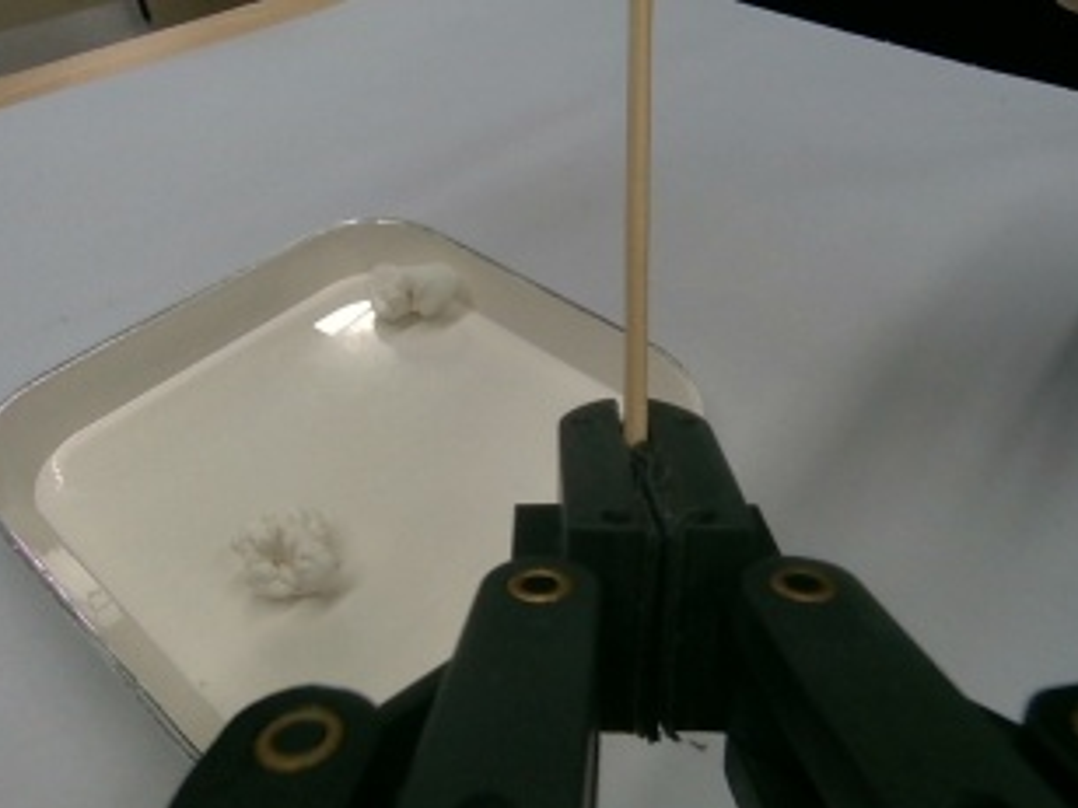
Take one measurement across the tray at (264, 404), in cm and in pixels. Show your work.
Physical size ≈ 15.0 cm
Opposite edges: (95, 638), (524, 278)
Size in the image = √((524 - 95)² + (638 - 278)²) = 560 px
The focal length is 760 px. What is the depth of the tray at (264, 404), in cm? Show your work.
Distance from the camera = focal length × physical size / size in the image = 760 × 15.0 / 560 = 20.4 cm
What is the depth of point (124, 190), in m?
0.310
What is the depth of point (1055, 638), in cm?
17.7
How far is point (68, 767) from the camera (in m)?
0.155
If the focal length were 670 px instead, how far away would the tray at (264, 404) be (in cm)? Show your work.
Distance from the camera = focal length × physical size / size in the image = 670 × 15.0 / 560 = 17.9 cm
